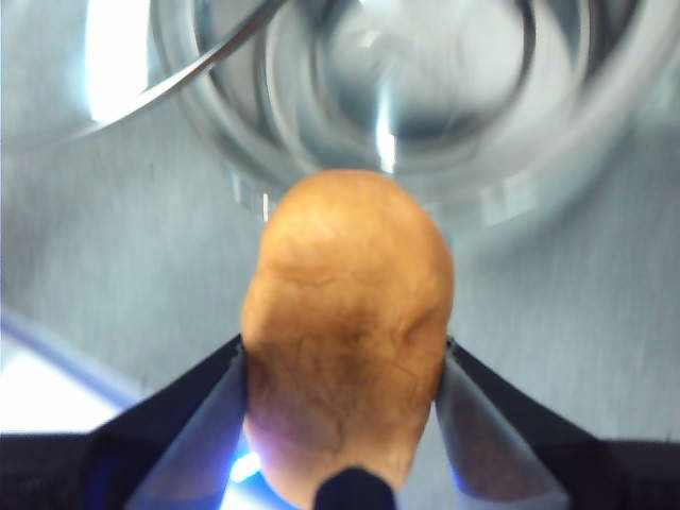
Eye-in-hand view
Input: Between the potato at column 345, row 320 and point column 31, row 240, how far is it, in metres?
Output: About 0.395 m.
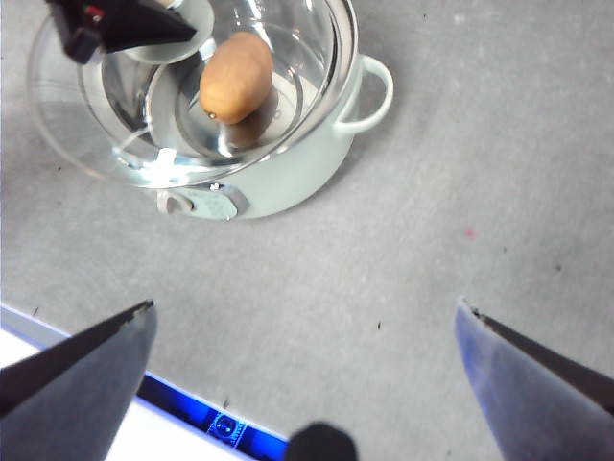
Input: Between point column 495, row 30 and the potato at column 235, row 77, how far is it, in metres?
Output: About 0.326 m.
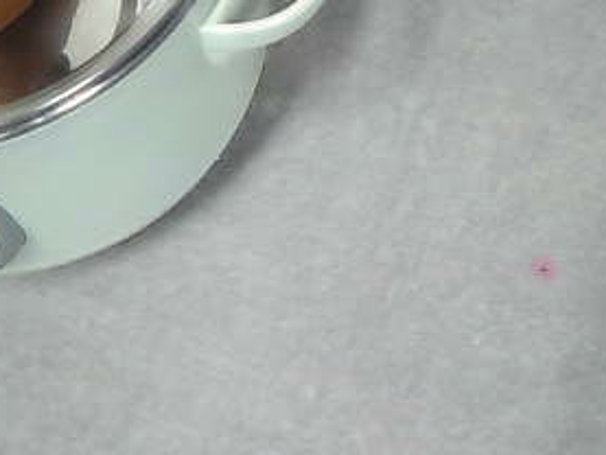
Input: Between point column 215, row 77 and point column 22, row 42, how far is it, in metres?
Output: About 0.107 m.
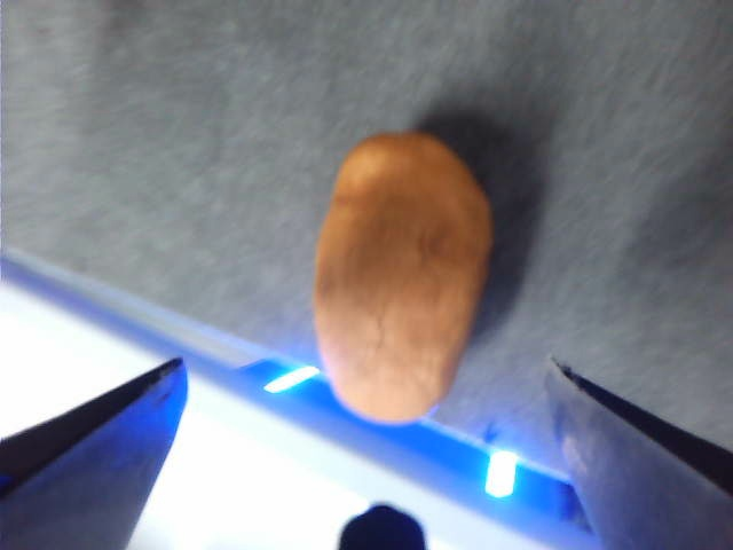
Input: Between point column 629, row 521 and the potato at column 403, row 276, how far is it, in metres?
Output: About 0.082 m.
